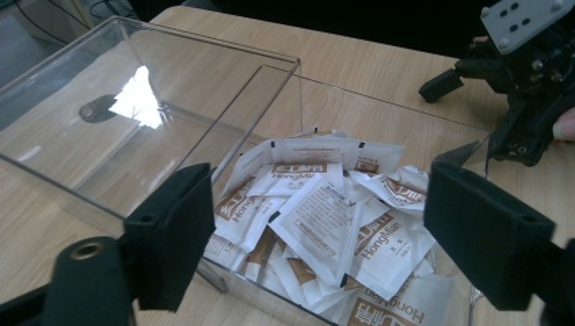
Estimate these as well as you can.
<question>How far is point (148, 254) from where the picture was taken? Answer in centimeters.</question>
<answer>6.4 centimeters</answer>
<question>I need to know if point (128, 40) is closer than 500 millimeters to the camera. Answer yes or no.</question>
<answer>Yes</answer>
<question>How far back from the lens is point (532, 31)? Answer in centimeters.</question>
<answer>20.2 centimeters</answer>
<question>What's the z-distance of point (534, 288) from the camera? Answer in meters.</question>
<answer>0.065 meters</answer>
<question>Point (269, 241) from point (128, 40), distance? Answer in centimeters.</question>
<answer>23.2 centimeters</answer>
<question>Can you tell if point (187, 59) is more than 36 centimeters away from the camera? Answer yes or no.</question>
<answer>No</answer>
